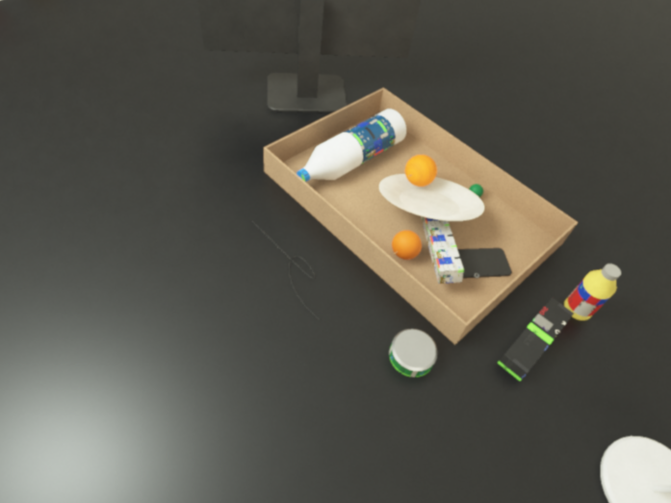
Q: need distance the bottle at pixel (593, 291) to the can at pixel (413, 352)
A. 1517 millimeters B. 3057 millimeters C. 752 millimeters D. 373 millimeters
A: D. 373 millimeters
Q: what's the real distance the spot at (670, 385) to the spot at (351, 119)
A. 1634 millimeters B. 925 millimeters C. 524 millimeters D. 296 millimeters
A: B. 925 millimeters
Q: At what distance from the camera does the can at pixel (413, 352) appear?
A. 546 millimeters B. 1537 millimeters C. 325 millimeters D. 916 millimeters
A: D. 916 millimeters
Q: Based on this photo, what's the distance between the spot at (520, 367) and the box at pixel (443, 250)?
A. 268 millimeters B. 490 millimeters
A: A. 268 millimeters
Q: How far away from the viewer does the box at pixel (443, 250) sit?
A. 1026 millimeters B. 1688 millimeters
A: A. 1026 millimeters
